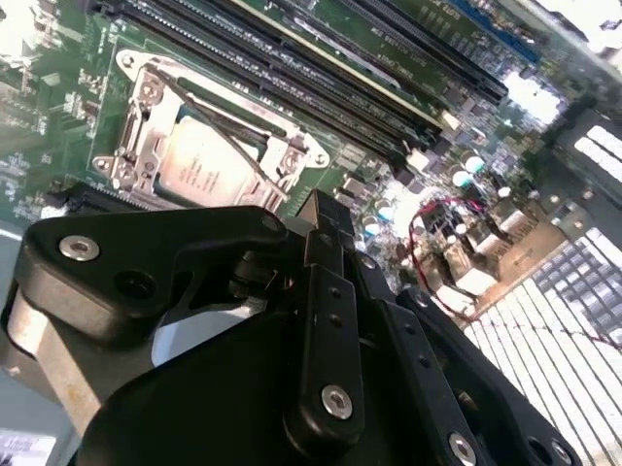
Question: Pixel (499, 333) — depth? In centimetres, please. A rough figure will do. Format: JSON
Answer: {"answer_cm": 20}

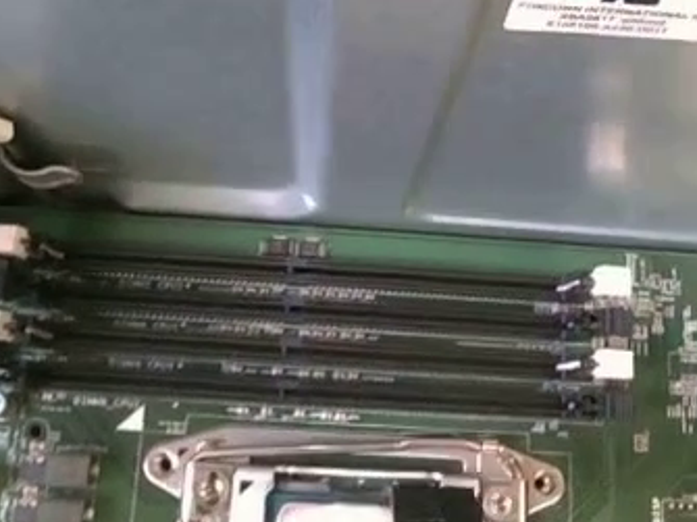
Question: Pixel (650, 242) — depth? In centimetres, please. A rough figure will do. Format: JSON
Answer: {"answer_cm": 21}

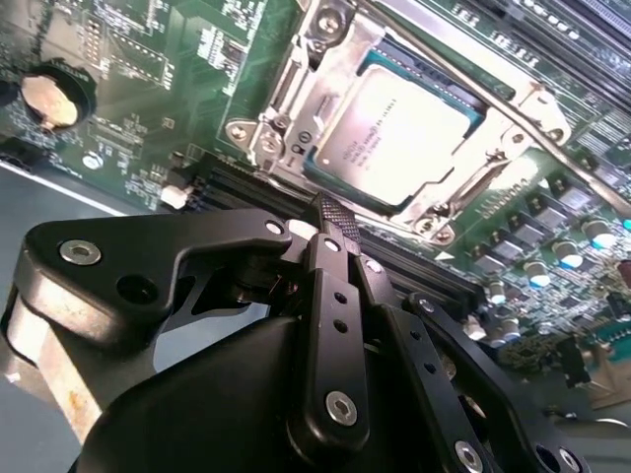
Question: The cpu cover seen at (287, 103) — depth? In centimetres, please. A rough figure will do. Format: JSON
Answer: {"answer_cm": 13}

